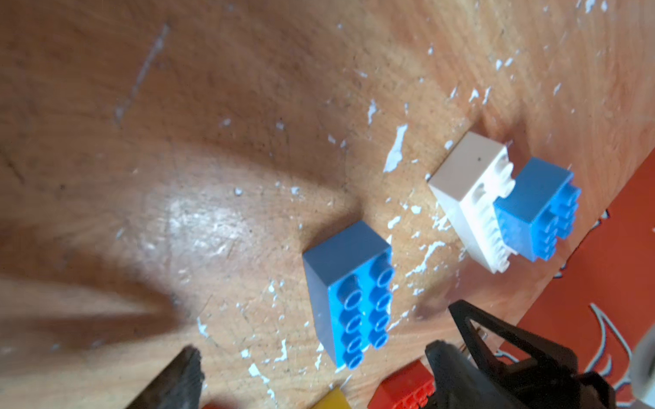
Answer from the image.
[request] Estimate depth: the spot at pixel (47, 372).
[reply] The depth is 7.7 cm.
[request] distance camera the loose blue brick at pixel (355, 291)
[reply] The loose blue brick at pixel (355, 291) sits about 11.0 cm away.
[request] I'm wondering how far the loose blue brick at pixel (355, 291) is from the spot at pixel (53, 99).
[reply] It's about 9.9 cm.
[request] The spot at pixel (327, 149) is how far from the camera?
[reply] Estimated at 9.9 cm.
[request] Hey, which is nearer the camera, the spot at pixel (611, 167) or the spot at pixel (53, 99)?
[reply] The spot at pixel (53, 99) is the nearer one.
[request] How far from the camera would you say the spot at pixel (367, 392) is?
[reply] Roughly 25.4 cm from the viewpoint.
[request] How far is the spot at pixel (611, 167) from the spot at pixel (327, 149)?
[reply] They're about 47.1 cm apart.
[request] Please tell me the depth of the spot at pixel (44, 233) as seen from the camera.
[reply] The depth is 6.1 cm.
